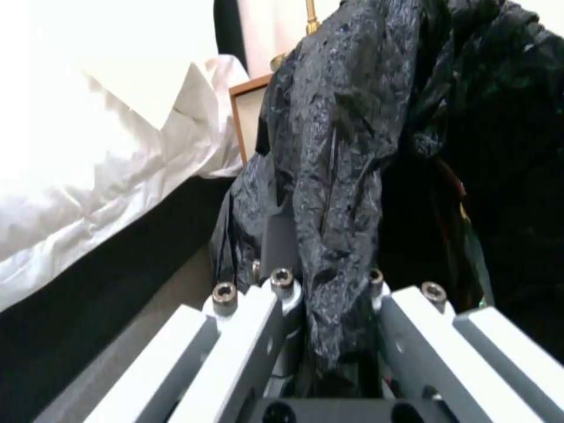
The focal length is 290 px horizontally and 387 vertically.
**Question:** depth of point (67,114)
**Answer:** The depth is 34.4 centimetres.

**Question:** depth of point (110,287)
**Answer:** The depth is 43.5 centimetres.

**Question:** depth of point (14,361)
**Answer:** The depth is 31.8 centimetres.

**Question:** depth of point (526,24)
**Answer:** The depth is 15.4 centimetres.

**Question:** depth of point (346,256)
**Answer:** The depth is 9.5 centimetres.

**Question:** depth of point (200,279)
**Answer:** The depth is 67.9 centimetres.

